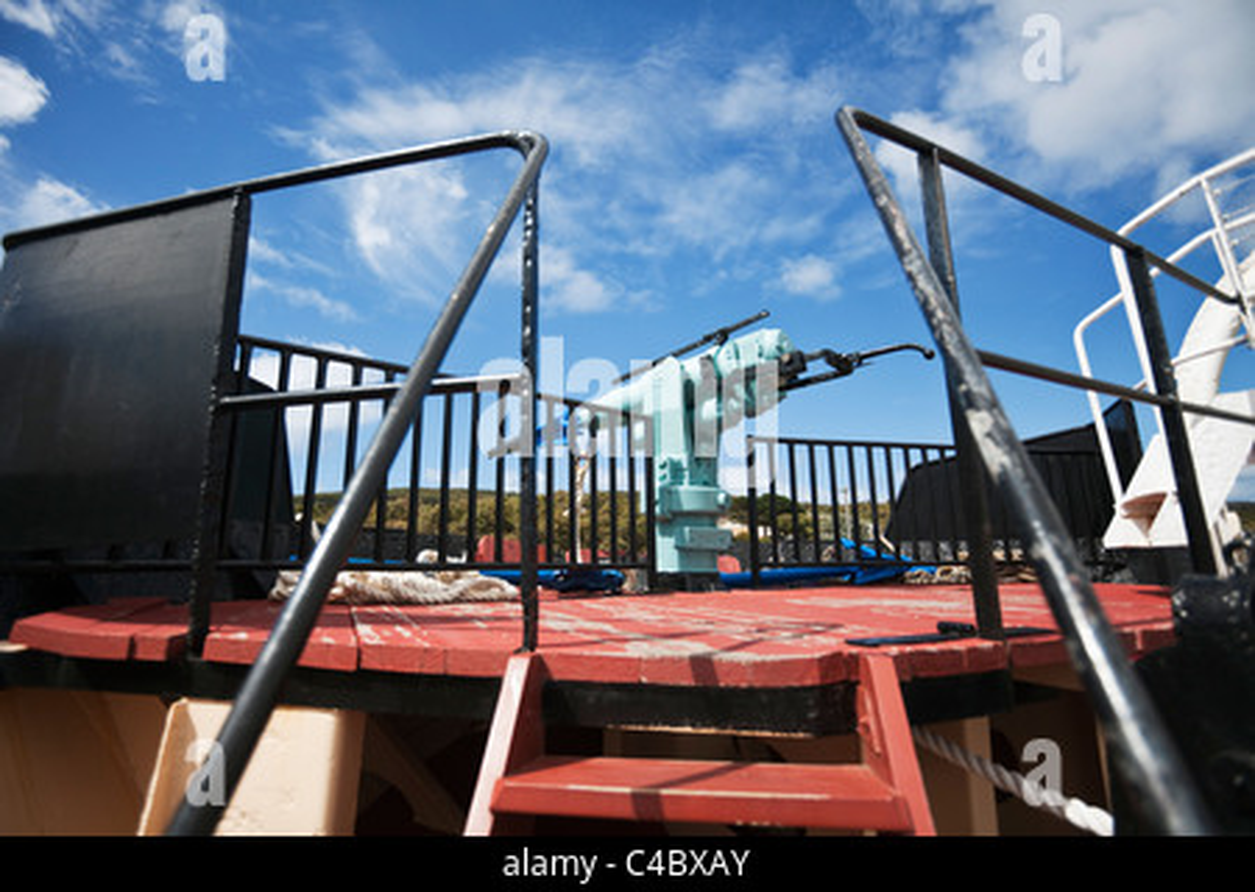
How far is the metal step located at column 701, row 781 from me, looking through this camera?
4.0 ft

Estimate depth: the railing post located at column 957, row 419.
5.6 ft

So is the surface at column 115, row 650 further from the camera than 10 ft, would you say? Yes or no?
no

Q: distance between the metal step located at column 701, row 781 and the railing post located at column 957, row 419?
3.5 ft

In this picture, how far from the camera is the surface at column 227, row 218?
6.4 ft

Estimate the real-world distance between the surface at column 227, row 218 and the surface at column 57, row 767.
5.5 ft

